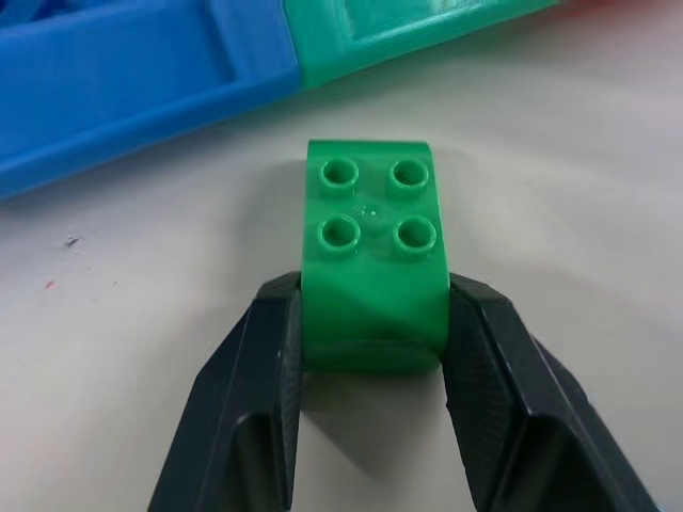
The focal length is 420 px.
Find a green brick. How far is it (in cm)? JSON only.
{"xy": [375, 251], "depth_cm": 9.0}
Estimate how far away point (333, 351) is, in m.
0.091
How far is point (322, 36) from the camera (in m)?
0.104
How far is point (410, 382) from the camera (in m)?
0.092
